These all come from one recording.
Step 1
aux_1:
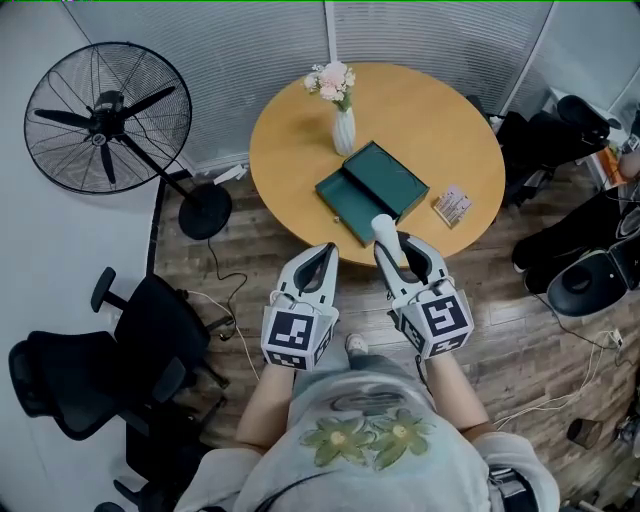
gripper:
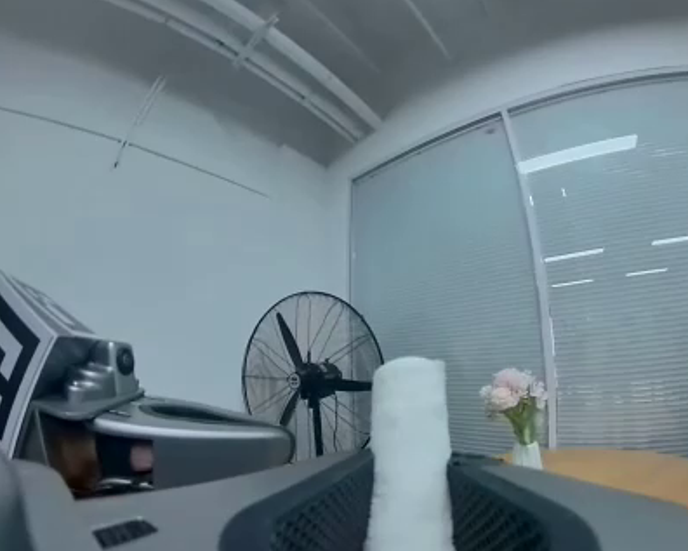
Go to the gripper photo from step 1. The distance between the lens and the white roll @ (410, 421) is 9.6 cm.
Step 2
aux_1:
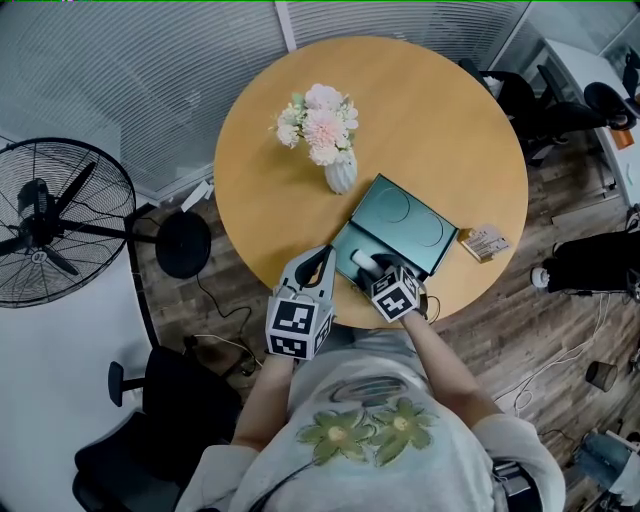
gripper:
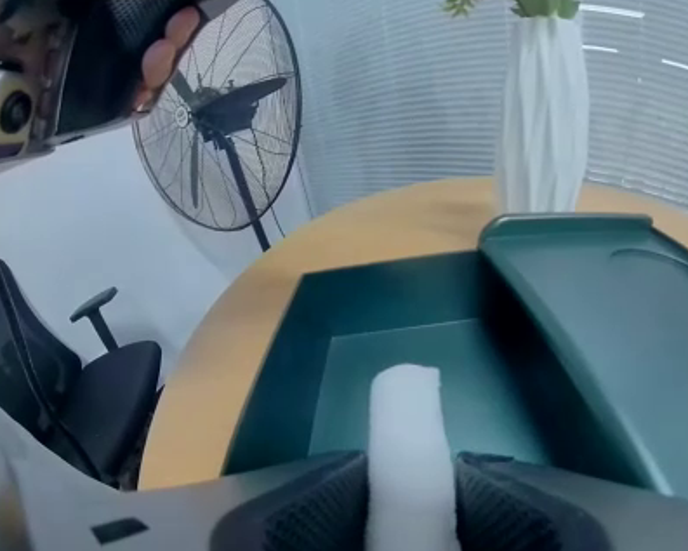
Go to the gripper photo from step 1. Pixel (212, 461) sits 10.8 cm from the camera.
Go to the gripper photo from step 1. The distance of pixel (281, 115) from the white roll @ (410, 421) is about 250.6 cm.
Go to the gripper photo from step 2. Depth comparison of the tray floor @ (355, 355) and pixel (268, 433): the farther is the tray floor @ (355, 355).
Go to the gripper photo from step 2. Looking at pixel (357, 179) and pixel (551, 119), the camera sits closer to pixel (551, 119).
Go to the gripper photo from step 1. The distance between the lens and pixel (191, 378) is 119.9 cm.
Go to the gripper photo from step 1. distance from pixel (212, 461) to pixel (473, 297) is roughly 120.7 cm
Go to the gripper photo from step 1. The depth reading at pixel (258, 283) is 158.4 cm.
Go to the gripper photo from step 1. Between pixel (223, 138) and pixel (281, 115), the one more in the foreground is pixel (223, 138).
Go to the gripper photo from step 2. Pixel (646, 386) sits 4.0 cm from the camera.
